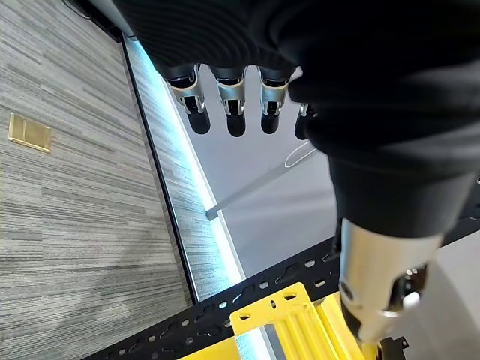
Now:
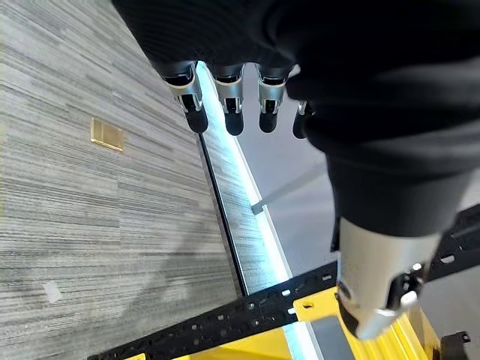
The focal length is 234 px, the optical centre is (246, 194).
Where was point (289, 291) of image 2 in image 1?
[225, 303]
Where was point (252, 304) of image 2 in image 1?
[186, 321]
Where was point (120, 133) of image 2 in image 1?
[47, 131]
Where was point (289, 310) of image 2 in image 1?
[225, 323]
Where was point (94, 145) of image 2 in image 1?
[12, 144]
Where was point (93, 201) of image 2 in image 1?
[8, 210]
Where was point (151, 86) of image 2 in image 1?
[90, 82]
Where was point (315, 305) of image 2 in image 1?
[252, 316]
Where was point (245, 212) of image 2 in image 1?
[199, 218]
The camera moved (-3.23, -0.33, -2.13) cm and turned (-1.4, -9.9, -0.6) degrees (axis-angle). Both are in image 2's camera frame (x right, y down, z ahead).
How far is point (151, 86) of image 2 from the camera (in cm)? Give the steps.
In image 1: (90, 82)
Lens distortion: small
Corrected for the turn = (90, 82) rotated by (1.4, 9.9, 0.6) degrees = (143, 84)
Disparity in x = 143 − 151 = -8 px, too small to triangulate
Depth ≈ 123.9 cm
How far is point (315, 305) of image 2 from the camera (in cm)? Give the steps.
In image 1: (252, 316)
Lens distortion: small
Corrected for the turn = (252, 316) rotated by (1.4, 9.9, 0.6) degrees = (291, 311)
Disparity in x = 291 − 315 = -24 px
Pixels from centre = 291 − 246 = 45 px
Depth = (focal length × move right − pixels from centre × move ahead) / disparity = (234 × (-3.23) − 45 × (-2.13)) / (-24) = (-755.82 − (-95.85)) / (-24) = -659.97 / (-24) = 27.5 cm
